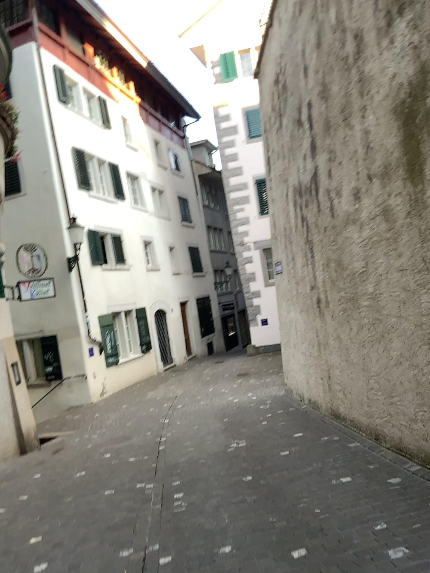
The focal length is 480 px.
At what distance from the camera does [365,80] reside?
14.1 ft

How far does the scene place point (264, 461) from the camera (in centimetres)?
484

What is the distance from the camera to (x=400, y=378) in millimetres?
4293

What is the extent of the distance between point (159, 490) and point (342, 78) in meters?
4.45

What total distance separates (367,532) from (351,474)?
1.14m

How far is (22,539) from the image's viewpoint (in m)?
3.72

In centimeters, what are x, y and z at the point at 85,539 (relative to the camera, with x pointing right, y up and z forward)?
(-97, -195, 359)

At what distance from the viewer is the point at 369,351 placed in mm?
4645

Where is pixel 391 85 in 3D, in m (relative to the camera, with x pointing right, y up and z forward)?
(1.40, 1.54, 3.76)

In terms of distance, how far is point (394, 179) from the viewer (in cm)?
388

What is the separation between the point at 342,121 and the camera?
16.3ft

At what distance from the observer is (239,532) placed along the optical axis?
129 inches

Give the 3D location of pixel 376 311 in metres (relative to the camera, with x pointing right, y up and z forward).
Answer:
(1.50, -0.29, 4.43)

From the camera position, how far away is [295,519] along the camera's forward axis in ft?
10.9
